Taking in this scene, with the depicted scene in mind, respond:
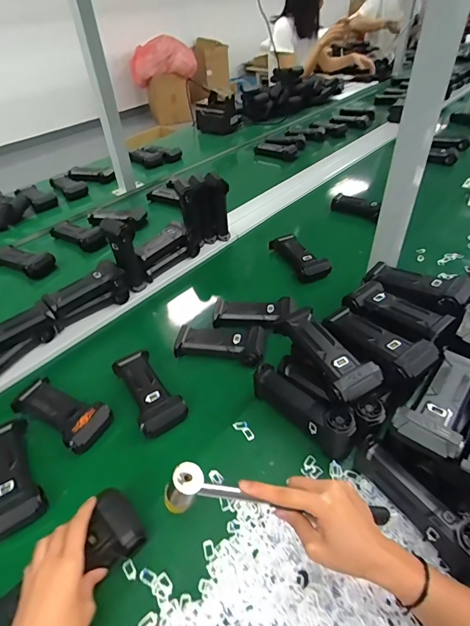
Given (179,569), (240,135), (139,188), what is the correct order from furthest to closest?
(240,135) > (139,188) > (179,569)

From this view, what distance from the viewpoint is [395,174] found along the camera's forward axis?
1.906ft

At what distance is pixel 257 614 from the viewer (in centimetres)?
37.3

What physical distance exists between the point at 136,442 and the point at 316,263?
513 mm

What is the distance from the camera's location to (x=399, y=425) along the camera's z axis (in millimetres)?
408

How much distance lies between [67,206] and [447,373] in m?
1.167

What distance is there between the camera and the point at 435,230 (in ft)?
3.320

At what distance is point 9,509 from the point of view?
0.443 meters

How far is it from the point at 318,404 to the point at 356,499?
0.138 metres

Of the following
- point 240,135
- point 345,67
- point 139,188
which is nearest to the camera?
point 139,188

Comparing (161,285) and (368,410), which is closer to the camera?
(368,410)

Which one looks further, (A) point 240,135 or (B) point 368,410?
(A) point 240,135

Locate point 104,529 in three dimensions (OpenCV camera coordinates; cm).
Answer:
(-14.4, 24.0, 40.5)

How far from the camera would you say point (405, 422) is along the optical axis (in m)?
0.406

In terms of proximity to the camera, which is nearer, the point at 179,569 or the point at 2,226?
the point at 179,569

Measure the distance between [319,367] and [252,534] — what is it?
0.219 m

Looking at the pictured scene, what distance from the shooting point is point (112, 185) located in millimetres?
1266

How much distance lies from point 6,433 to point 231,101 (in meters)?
1.482

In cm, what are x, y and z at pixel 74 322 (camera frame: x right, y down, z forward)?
(-31.4, 1.8, 71.1)

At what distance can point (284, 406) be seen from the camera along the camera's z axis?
514mm

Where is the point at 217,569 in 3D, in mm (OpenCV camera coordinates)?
(-19, 285, 406)

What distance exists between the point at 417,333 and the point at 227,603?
413mm

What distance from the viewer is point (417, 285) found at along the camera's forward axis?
58.3cm
